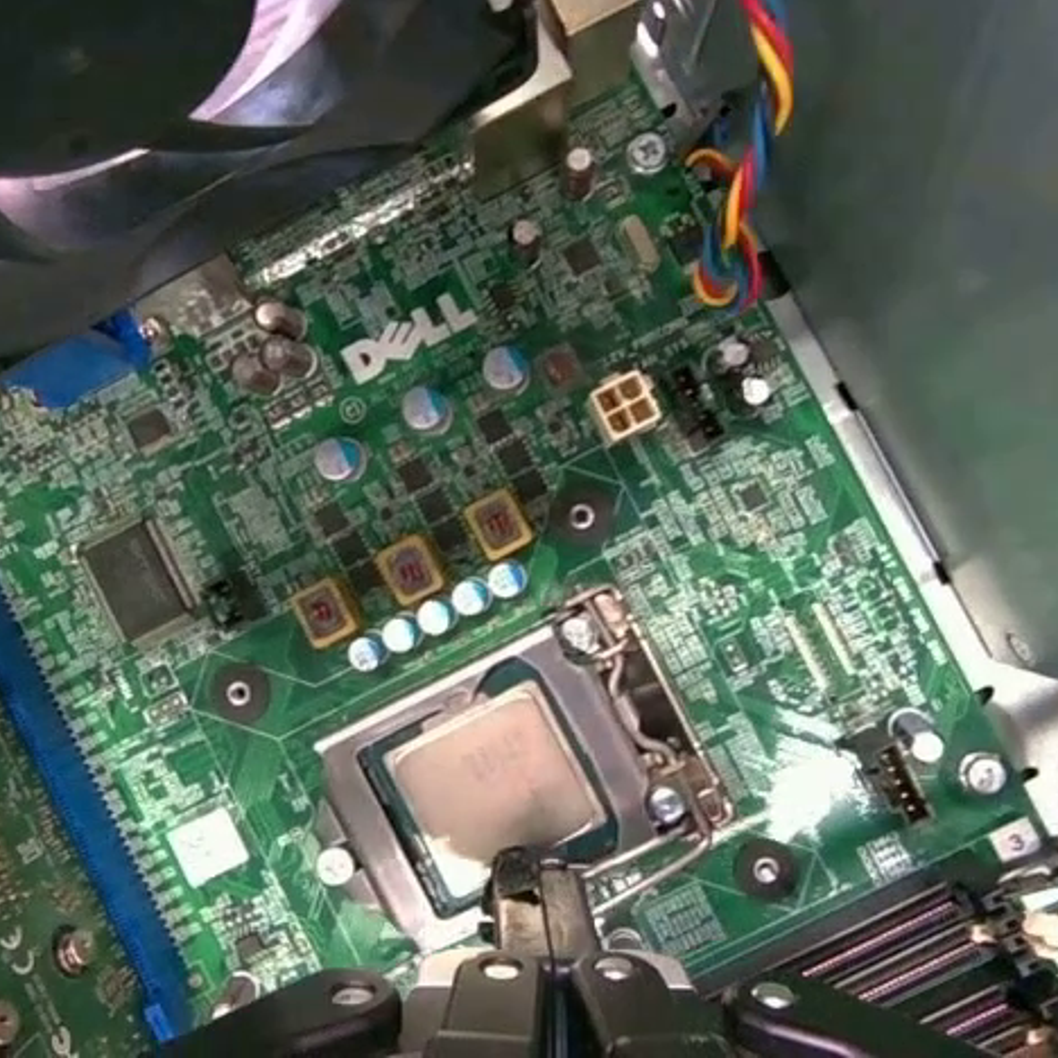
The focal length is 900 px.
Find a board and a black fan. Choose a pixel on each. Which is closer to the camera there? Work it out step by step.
Board: pixel (751, 559), depth ≈ 17.1 cm
Black fan: pixel (19, 148), depth ≈ 8.6 cm
Compare the depths: 8.6 < 17.1
Closer: black fan
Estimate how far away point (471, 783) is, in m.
0.17
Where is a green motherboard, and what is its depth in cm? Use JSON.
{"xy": [220, 582], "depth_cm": 16.8}
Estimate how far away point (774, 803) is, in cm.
17.0
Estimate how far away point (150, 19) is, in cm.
8.0
